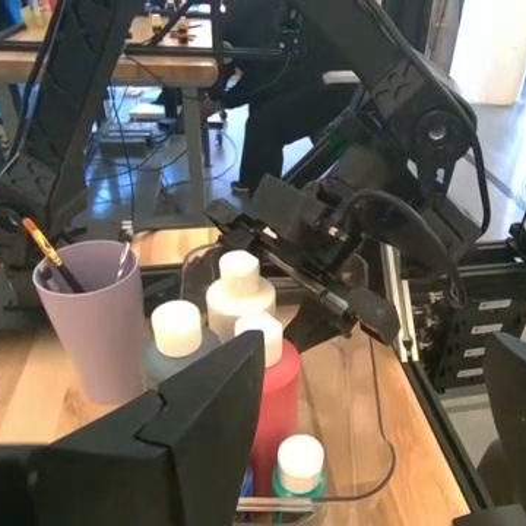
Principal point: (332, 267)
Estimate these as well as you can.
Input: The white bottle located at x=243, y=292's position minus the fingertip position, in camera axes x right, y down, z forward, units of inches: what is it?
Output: [-2.6, -0.1, 7.5]
